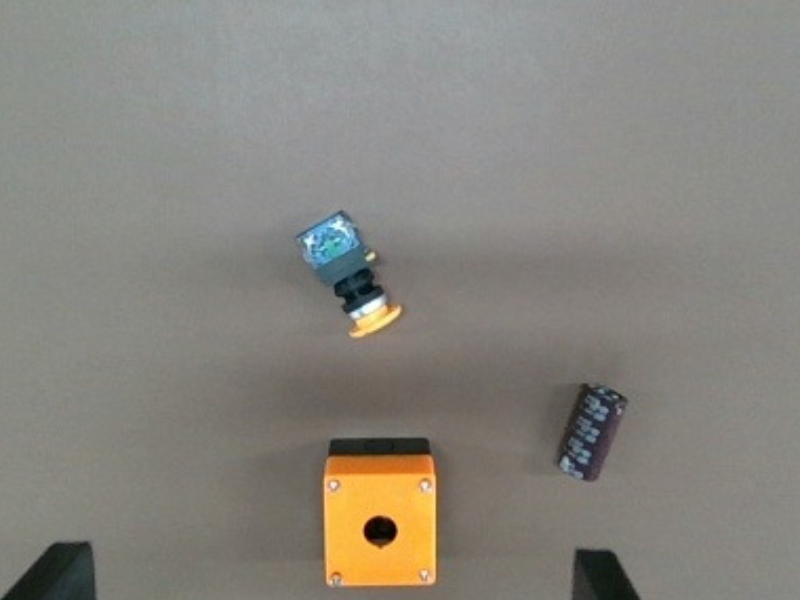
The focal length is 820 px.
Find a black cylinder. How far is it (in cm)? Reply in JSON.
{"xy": [592, 430], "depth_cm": 55.4}
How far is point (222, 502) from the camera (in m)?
0.584
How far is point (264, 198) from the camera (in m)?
0.545
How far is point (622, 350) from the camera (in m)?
0.569
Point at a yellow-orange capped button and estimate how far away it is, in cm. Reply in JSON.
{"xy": [352, 276], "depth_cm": 53.0}
